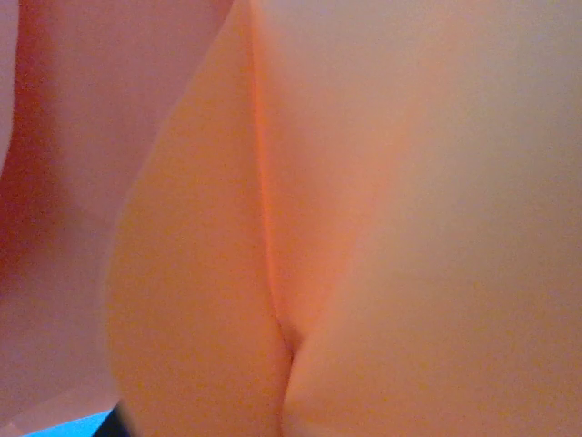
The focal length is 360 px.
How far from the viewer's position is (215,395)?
60mm

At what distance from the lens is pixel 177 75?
0.12 m

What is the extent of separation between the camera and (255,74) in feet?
0.37
